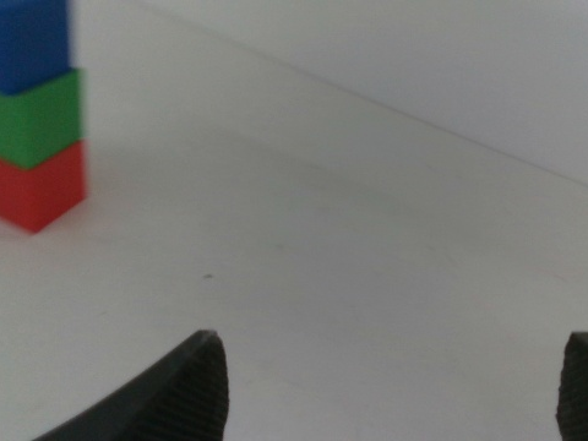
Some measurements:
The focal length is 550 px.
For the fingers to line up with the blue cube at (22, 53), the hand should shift 195 mm left.
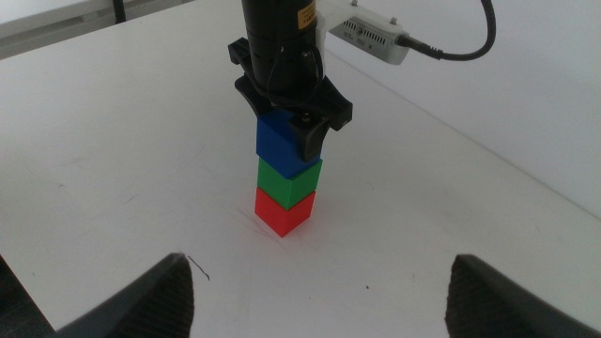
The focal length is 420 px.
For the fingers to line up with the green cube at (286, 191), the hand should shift 20 mm left.
